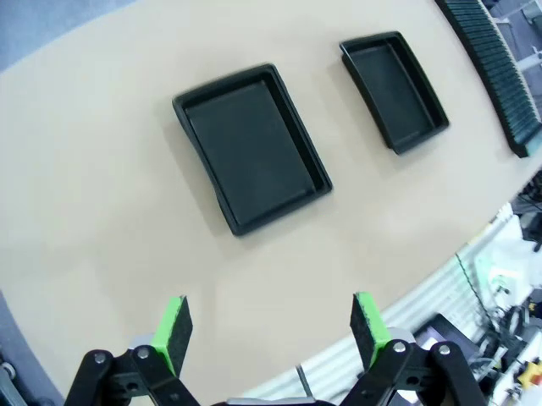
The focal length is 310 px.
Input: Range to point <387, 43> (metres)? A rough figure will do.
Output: 0.44 metres
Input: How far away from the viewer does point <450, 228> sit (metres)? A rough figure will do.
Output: 0.46 metres
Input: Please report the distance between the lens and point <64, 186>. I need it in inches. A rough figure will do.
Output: 13 inches
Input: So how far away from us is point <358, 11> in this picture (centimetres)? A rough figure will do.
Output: 44 centimetres
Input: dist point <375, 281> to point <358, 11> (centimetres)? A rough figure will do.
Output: 45 centimetres
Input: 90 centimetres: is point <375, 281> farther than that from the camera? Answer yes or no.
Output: no
